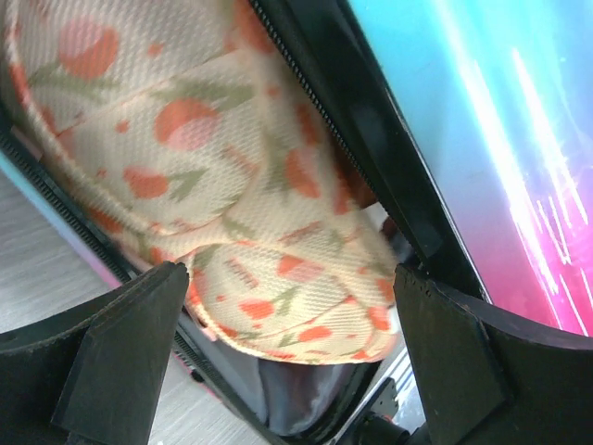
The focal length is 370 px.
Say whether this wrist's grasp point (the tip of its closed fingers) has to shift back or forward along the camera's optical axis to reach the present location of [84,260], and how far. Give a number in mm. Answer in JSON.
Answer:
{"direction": "forward", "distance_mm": 121}

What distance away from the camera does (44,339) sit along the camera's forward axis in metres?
0.071

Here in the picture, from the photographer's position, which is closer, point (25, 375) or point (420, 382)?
point (25, 375)

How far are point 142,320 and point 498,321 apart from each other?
0.096 meters

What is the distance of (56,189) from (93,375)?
4.31 inches

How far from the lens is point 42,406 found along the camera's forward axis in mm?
65

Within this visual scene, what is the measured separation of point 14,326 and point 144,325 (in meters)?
0.199

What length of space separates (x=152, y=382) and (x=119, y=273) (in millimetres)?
82

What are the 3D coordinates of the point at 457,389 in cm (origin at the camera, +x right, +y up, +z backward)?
(4.1, -4.3, -9.4)

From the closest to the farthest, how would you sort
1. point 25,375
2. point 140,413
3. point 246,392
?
point 25,375 < point 140,413 < point 246,392

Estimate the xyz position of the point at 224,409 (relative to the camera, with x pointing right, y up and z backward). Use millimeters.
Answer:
(-75, -189, -370)

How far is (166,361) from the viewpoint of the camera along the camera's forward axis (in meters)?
0.127

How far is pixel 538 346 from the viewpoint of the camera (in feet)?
0.208

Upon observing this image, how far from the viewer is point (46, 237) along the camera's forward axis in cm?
25.2

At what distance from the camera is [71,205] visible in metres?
0.162

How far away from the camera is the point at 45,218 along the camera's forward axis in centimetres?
25.0

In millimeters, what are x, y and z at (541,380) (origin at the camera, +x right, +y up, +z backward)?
(42, -27, -62)

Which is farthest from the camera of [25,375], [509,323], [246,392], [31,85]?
[246,392]

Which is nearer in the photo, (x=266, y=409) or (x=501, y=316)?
(x=501, y=316)

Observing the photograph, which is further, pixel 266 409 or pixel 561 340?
pixel 266 409

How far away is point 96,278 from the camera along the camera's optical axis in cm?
27.7

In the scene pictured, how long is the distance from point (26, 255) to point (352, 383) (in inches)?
11.25

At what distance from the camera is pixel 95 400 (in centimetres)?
8.3

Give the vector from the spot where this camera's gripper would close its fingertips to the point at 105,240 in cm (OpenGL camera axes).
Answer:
(-8.7, 1.1, -2.1)

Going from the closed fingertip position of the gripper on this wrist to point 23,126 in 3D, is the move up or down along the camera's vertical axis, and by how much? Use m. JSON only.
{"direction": "up", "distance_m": 0.058}

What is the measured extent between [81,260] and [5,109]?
148mm

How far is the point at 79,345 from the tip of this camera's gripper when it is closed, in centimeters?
8.5
